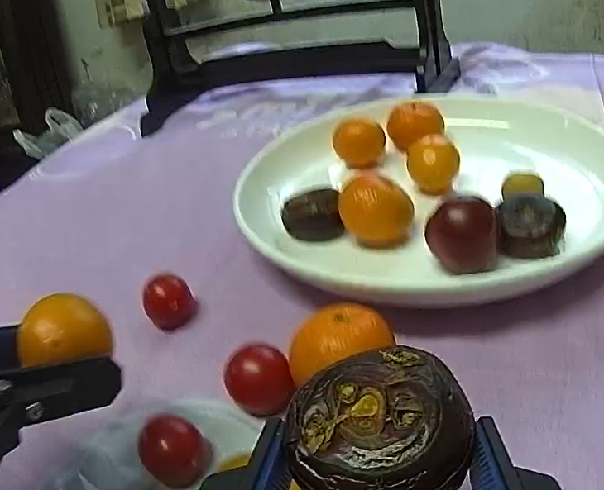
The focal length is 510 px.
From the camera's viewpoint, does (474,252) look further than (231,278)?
No

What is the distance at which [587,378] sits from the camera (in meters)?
0.189

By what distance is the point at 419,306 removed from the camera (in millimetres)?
229

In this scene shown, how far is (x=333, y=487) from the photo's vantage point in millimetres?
95

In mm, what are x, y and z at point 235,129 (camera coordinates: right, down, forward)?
(-70, -118, 511)

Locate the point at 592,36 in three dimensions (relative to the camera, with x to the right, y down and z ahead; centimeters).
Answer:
(59.5, -46.8, 89.8)

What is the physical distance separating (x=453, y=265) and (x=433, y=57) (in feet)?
1.002

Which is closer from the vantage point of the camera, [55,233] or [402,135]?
[402,135]

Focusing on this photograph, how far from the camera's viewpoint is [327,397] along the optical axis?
0.111m

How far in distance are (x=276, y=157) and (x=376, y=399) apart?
0.946ft

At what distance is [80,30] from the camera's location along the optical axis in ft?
4.933

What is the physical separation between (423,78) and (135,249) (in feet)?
0.971

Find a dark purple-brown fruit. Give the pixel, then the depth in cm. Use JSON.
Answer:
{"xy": [380, 442], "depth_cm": 9.8}

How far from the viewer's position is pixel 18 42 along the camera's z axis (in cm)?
134.3

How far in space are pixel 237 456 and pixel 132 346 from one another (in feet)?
0.373

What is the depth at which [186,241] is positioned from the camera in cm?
35.8

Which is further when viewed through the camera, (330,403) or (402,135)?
(402,135)

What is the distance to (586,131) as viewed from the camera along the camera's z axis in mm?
320
